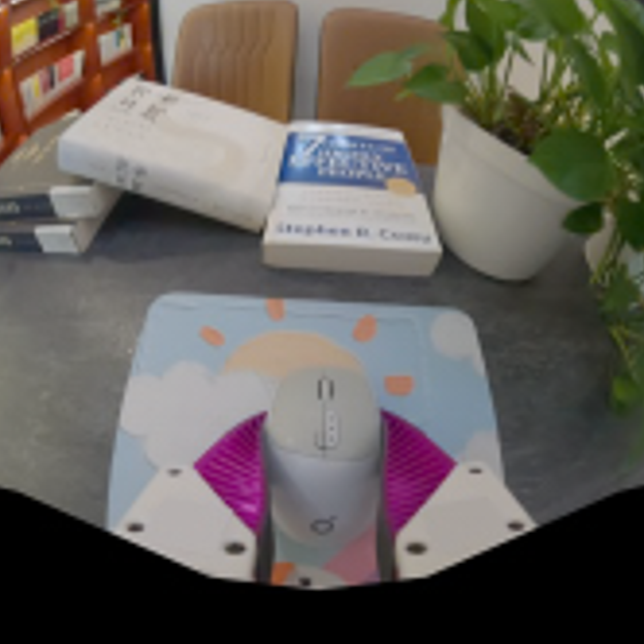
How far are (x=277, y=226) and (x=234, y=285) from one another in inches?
2.23

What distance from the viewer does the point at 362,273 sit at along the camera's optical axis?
0.900ft

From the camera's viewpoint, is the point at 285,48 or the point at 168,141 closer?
the point at 168,141

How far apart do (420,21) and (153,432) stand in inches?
37.56

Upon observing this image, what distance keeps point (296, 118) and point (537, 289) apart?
3.870ft

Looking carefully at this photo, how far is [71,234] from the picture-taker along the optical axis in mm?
246

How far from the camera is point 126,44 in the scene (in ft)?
5.47

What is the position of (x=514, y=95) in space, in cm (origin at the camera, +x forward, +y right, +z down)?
(18.4, 15.0, -16.8)

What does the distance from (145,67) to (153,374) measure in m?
3.27

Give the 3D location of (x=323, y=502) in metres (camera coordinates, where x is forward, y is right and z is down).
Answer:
(0.125, 0.001, 0.074)

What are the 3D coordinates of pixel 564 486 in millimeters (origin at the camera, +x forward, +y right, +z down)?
(182, 184, 134)

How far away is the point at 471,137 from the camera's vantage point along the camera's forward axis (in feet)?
0.63

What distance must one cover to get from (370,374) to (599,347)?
0.24 metres

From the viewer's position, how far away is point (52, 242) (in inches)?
9.90

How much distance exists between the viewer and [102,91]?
5.098ft

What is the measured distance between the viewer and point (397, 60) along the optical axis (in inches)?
6.64

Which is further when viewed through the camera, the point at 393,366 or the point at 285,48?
the point at 285,48

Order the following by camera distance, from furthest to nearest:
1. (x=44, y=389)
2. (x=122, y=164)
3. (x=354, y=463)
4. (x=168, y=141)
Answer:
1. (x=168, y=141)
2. (x=122, y=164)
3. (x=44, y=389)
4. (x=354, y=463)

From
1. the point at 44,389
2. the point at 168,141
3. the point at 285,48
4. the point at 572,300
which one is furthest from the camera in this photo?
the point at 285,48

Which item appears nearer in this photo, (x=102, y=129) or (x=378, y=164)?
(x=102, y=129)

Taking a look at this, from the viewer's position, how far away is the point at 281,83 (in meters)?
0.87

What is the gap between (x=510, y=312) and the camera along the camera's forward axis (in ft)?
0.87

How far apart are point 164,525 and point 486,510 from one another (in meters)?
0.09
